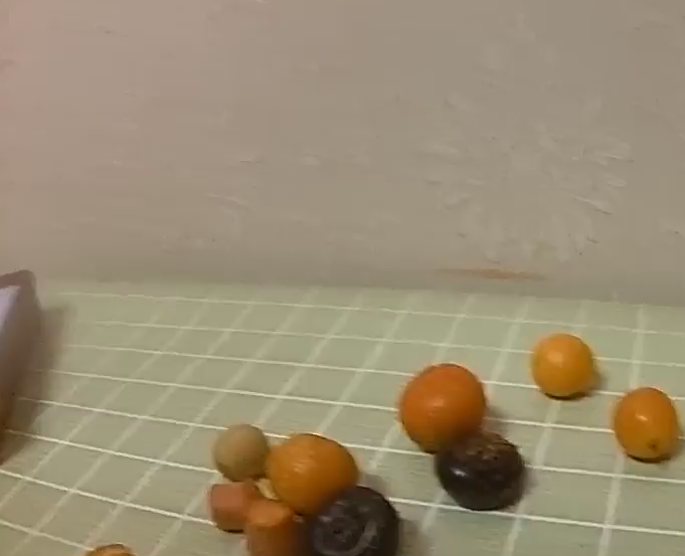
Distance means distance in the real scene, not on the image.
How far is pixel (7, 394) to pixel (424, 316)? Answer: approx. 0.278 m
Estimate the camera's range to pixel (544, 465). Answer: approx. 0.330 m
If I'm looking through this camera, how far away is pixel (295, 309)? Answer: approx. 0.519 m
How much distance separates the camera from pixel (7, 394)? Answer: approx. 0.454 m
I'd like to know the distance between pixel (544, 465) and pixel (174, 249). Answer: approx. 0.395 m
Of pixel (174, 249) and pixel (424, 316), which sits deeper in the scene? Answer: pixel (174, 249)
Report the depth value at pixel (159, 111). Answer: approx. 0.581 m
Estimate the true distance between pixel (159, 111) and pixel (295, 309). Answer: approx. 0.203 m
